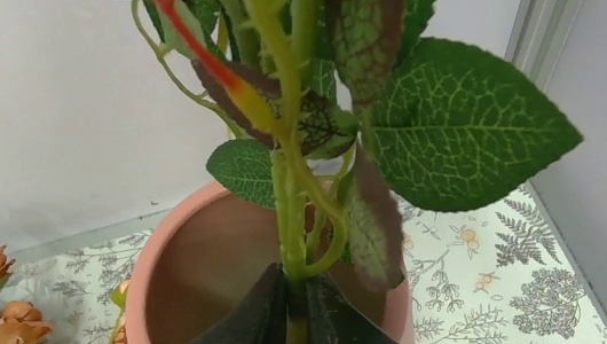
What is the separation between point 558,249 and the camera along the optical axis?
425mm

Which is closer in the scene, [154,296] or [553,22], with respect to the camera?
[154,296]

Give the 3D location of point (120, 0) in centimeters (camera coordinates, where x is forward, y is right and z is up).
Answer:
(31.8, -11.5, 10.7)

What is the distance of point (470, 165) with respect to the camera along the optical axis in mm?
96

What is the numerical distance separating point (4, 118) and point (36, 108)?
0.026 meters

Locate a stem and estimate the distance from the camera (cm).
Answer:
(283, 186), 11.4 cm

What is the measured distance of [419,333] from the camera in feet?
1.308

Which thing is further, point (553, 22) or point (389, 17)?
point (553, 22)

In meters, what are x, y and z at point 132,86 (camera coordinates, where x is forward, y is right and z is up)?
(0.372, -0.127, 0.063)

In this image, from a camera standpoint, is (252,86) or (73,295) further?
(73,295)

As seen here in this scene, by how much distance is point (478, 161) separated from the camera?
0.310ft

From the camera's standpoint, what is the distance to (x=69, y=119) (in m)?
0.382

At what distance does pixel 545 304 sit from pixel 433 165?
36.3 cm

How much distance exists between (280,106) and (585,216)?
1.332 ft

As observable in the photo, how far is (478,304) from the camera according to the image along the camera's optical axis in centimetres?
40.7

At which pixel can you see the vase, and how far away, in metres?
[151,278], 0.156 metres

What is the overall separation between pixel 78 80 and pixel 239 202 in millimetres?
240

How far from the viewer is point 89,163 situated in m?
0.423

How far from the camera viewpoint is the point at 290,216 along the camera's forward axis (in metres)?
0.117
